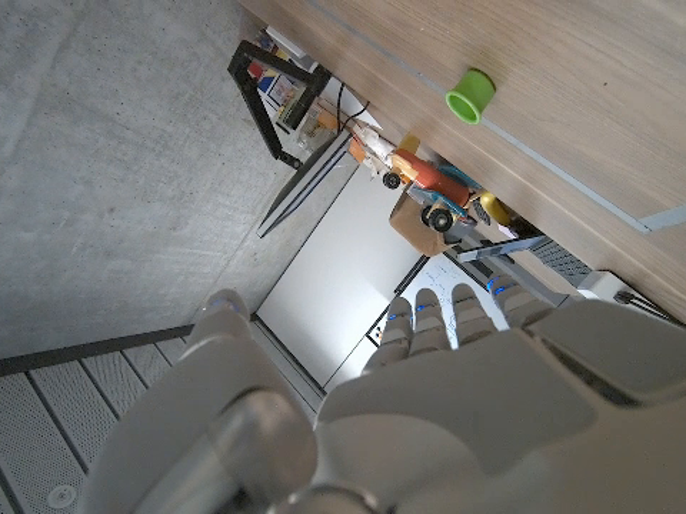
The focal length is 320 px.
Let me know the depth of the surface at 176,166. Give it in m.

It's roughly 1.40 m from the lens.

Which has more distance from the camera: the surface at 498,179 or the surface at 126,279?

The surface at 126,279 sits farther back.

depth of the surface at 73,446
Give it in m.

Its depth is about 1.23 m.

